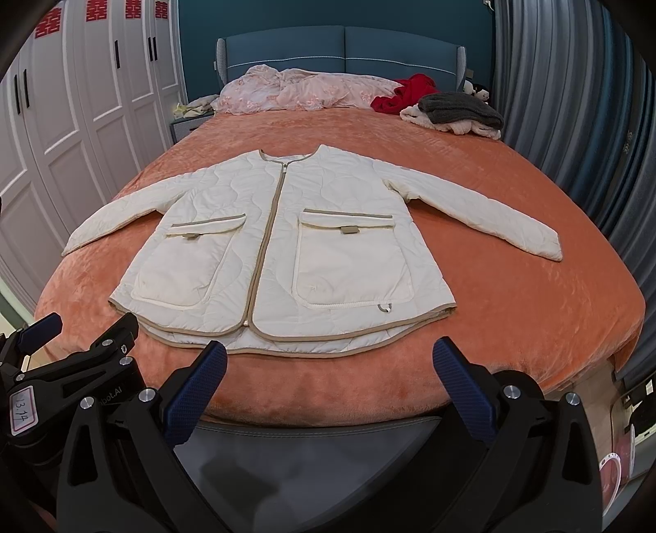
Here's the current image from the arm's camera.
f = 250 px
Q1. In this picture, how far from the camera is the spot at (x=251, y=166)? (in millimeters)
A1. The camera is 591 millimeters from the spot at (x=251, y=166).

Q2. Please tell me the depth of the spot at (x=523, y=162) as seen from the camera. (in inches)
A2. 32.1 inches or so.

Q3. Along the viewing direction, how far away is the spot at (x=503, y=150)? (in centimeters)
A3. It's 90.3 centimeters away.

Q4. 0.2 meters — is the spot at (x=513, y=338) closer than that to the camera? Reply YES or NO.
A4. NO

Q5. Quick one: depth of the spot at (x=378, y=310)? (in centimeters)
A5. Depth: 29.1 centimeters.

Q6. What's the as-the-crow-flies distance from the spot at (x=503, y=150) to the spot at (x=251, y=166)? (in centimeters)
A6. 113.1 centimeters or so.

